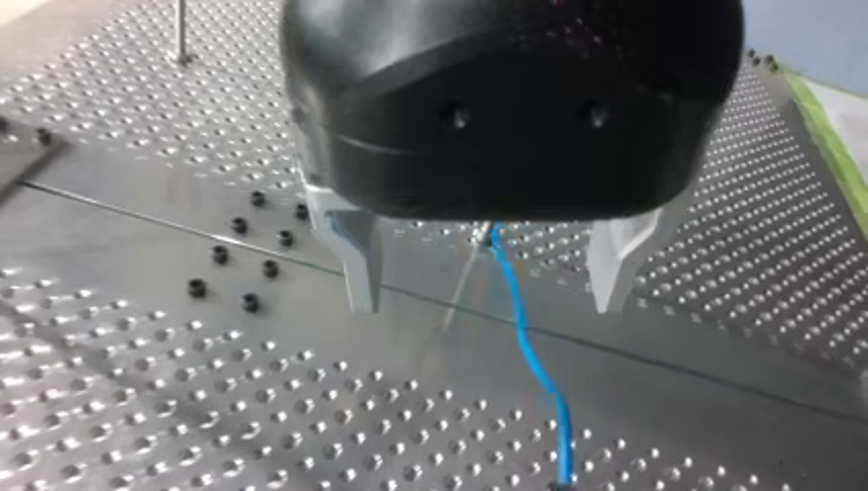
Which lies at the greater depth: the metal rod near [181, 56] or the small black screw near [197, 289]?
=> metal rod
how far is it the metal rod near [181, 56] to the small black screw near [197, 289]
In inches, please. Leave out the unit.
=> 10.7
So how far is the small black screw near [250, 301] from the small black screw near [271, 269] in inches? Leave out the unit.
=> 1.0
